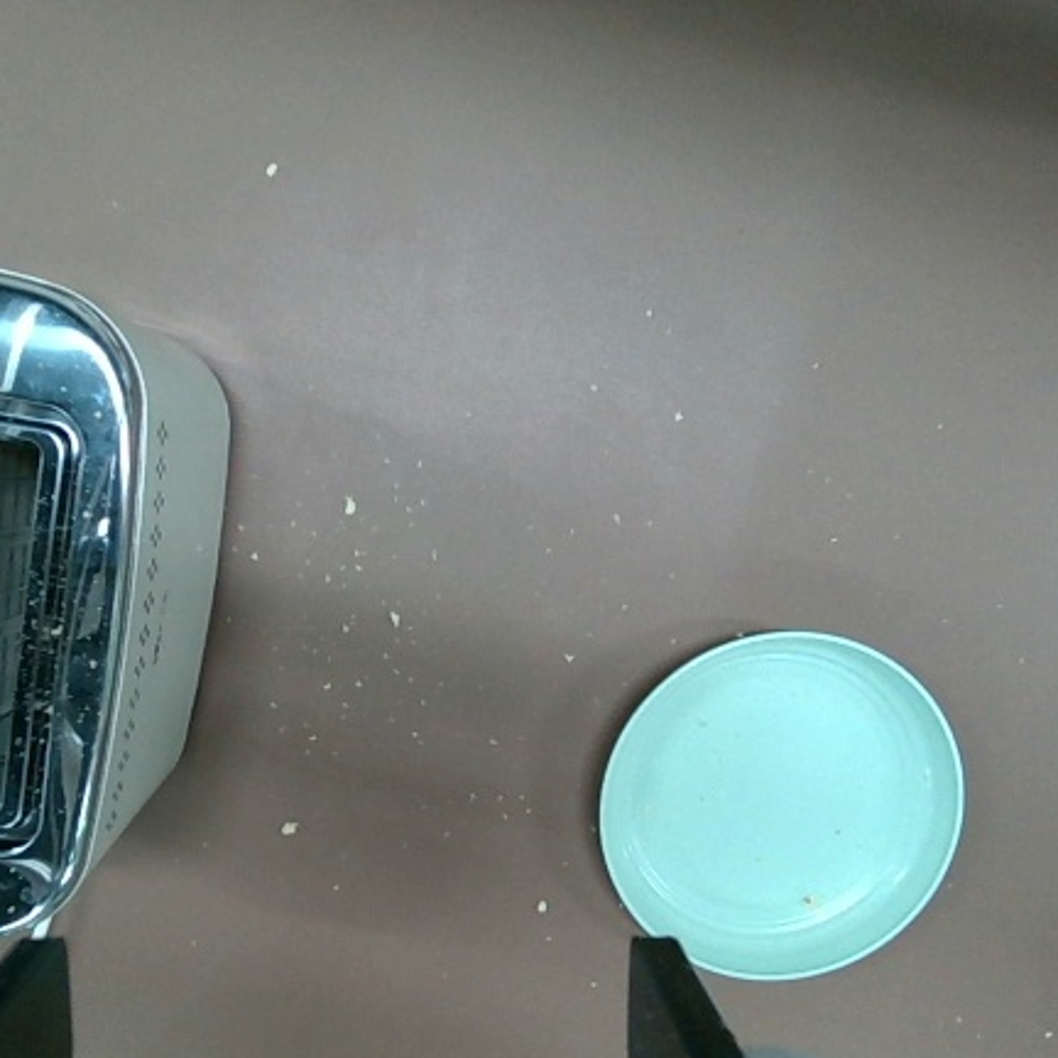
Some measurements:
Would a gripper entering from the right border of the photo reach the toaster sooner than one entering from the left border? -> No
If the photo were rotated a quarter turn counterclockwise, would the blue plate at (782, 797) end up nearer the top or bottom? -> Top
